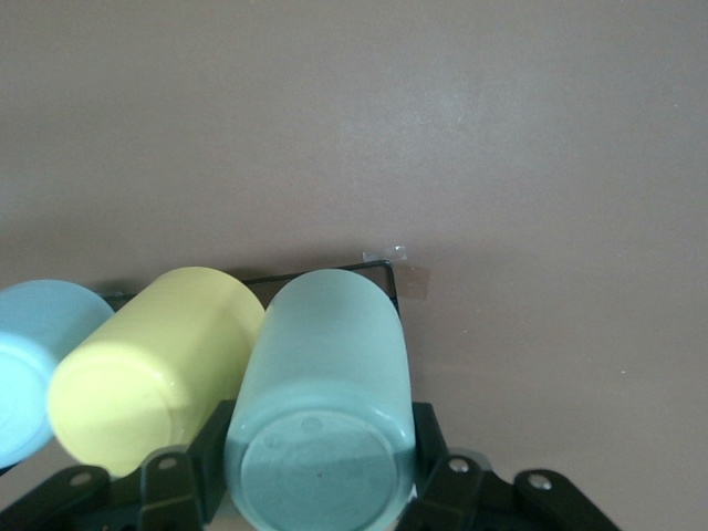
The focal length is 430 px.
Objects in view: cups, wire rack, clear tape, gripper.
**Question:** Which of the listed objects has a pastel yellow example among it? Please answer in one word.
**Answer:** Cups

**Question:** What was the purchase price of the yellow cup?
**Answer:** The photo cannot show its price.

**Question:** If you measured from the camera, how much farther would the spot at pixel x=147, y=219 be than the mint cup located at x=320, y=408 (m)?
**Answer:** 0.196

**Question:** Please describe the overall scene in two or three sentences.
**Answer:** Three pastel-coloured cups lie side by side with their bases facing the camera, supported by a thin black wire frame against a plain greyish surface. One cup is blue, one is pale yellow and one is a light blue-green. Dark gripper parts with visible screws extend into the bottom of the view.

